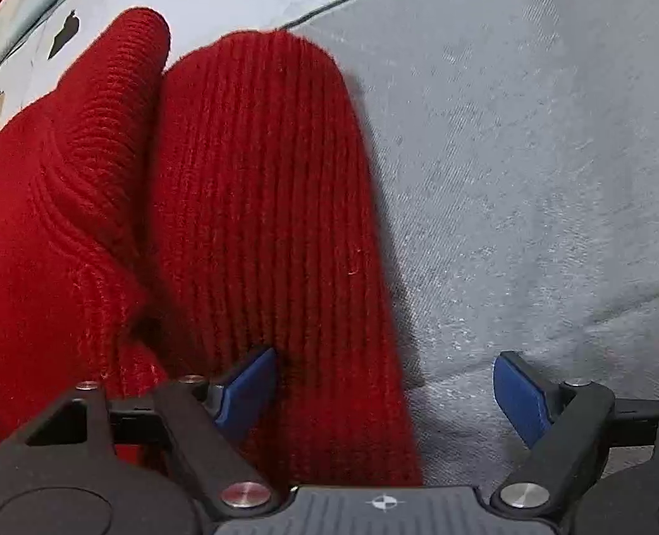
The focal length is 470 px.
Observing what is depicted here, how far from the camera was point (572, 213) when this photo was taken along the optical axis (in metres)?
0.151

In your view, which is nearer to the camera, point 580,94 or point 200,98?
point 580,94

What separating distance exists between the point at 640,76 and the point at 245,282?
0.173 meters

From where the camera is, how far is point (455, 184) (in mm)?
174

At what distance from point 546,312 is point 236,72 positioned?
0.149 m

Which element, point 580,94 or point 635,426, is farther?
point 580,94

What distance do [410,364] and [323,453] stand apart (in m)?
0.046

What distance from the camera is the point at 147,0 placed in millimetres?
331

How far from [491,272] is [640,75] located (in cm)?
10.2

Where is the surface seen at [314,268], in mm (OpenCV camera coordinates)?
(-6, 0, 171)

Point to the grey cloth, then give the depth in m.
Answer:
(613,139), 0.148 m

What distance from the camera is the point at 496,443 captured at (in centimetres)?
14.9

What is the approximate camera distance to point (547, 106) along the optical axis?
162 millimetres

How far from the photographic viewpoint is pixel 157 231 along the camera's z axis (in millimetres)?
171

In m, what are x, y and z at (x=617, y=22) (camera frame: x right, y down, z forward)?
(0.119, -0.104, 0.152)

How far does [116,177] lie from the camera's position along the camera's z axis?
164mm

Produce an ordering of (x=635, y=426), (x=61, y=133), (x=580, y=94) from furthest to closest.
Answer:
(x=61, y=133) → (x=580, y=94) → (x=635, y=426)

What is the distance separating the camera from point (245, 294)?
168 mm
